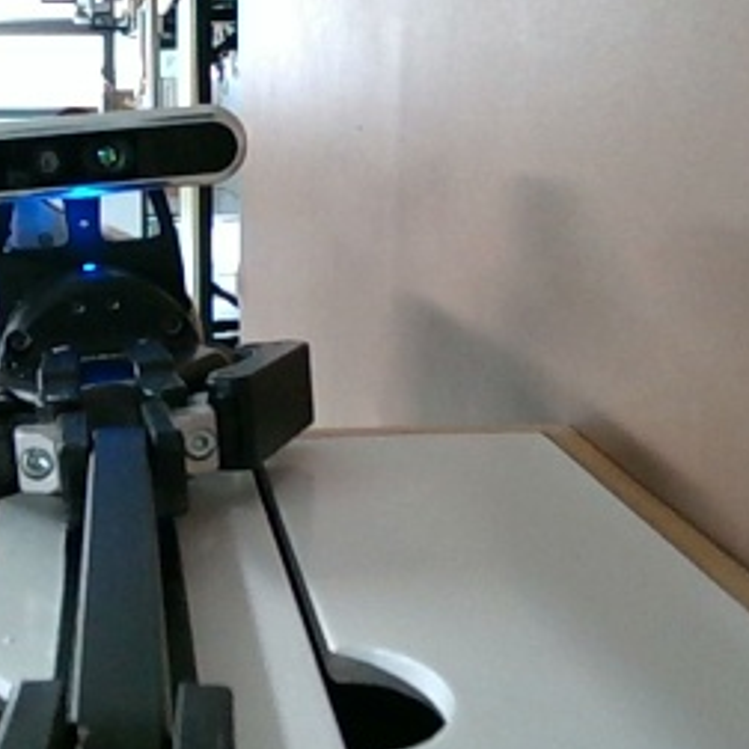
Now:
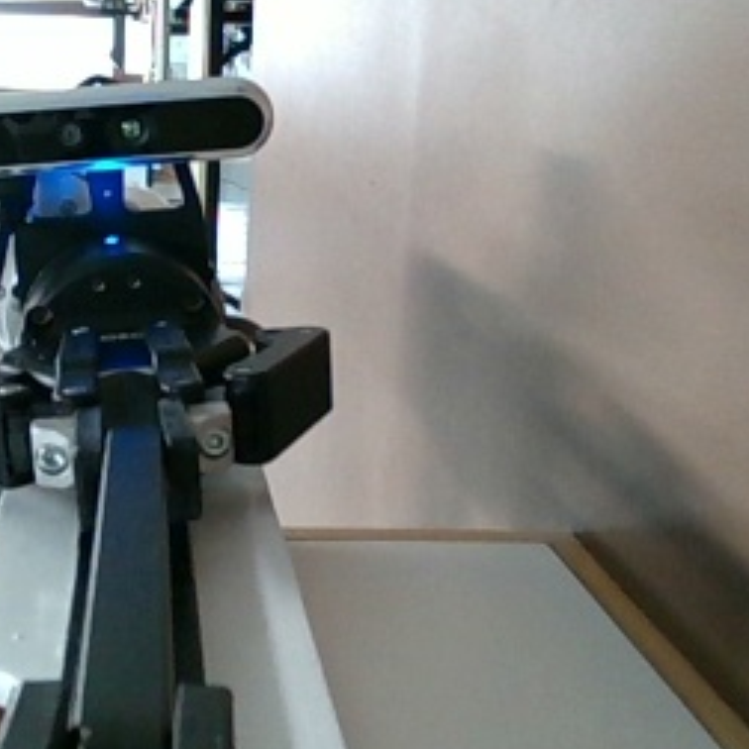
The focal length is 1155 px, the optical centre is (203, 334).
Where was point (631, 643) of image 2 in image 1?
[629, 501]
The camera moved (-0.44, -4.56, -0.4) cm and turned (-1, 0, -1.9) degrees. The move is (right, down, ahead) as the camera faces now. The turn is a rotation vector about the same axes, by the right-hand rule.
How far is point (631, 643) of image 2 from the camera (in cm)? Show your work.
Match in image 1: (629, 501)
Lens distortion: small
Without the rotation = (629, 501) rotated by (1, 0, 1.9) degrees = (623, 494)
Disparity in y = 494 − 643 = -149 px
Pixels from centre = 494 − 334 = 160 px
Depth = (focal length × move down − pixels from centre × move ahead) ÷ disparity = (1155 × (-4.56) − 160 × (-0.4)) ÷ (-149) = (-5266.8 − (-64)) ÷ (-149) = -5202.8 ÷ (-149) = 34.9 cm
